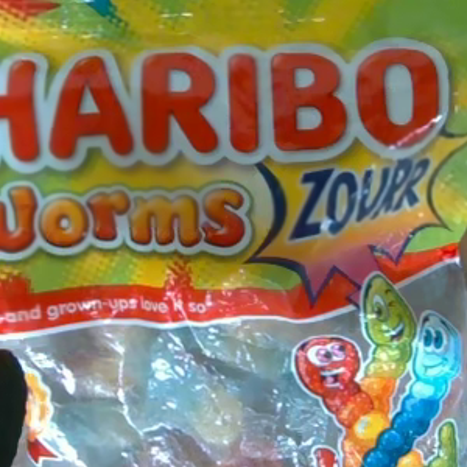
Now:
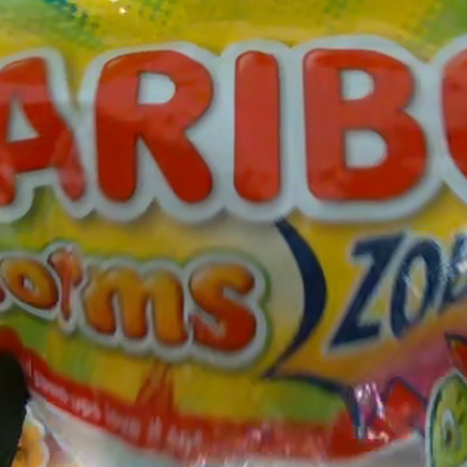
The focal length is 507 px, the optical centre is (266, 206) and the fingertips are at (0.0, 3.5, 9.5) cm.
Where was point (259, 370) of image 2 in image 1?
[246, 256]
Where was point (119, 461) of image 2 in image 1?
[145, 340]
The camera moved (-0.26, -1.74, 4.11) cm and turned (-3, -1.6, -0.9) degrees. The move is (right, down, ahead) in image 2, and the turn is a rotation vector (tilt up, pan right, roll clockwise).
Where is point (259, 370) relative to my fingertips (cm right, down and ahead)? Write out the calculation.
In image 1: (246, 256)
Lens distortion: small
Corrected for the turn = (246, 256) rotated by (3, 1.6, 0.9) degrees = (260, 229)
Parallax in y = 229 - 370 = -141 px
Pixels from centre = 229 - 206 = 23 px
Depth = (focal length * move down - pixels from centre * move ahead) / parallax = (507 * (-1.74) - 23 * 4.11) / (-141) = (-882.18 - 94.53) / (-141) = -976.71 / (-141) = 6.9 cm
Right of the camera = (x - centre x) * depth / focal length = (259 - 266) * 6.9 / 507 = -0.1 cm
Down from the camera = (y - centre y) * depth / focal length = (370 - 206) * 6.9 / 507 = 2.2 cm
Offset = (right, down, depth) - fingertips = (-0.1, 2.2, 6.9) - (0.0, 3.5, 9.5) = (-0.1, -1.3, -2.6) cm
Between the fingers? no
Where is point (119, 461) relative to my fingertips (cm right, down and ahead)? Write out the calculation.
In image 1: (145, 340)
Lens distortion: small
Corrected for the turn = (145, 340) rotated by (3, 1.6, 0.9) degrees = (159, 309)
Parallax in y = 309 - 461 = -152 px
Pixels from centre = 309 - 206 = 103 px
Depth = (focal length * move down - pixels from centre * move ahead) / parallax = (507 * (-1.74) - 103 * 4.11) / (-152) = (-882.18 - 423.33) / (-152) = -1305.51 / (-152) = 8.6 cm
Right of the camera = (x - centre x) * depth / focal length = (119 - 266) * 8.6 / 507 = -2.5 cm
Down from the camera = (y - centre y) * depth / focal length = (461 - 206) * 8.6 / 507 = 4.3 cm
Offset = (right, down, depth) - fingertips = (-2.5, 4.3, 8.6) - (0.0, 3.5, 9.5) = (-2.5, 0.8, -0.9) cm
Between the fingers? maybe
